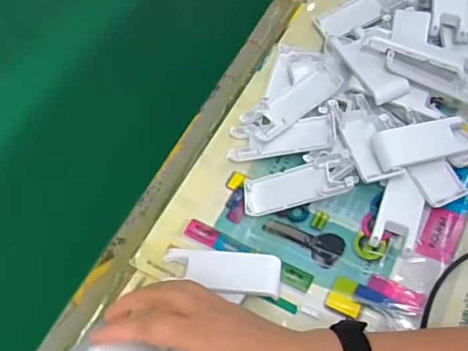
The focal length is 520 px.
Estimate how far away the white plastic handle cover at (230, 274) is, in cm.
45.6
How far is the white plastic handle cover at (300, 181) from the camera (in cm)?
48.4
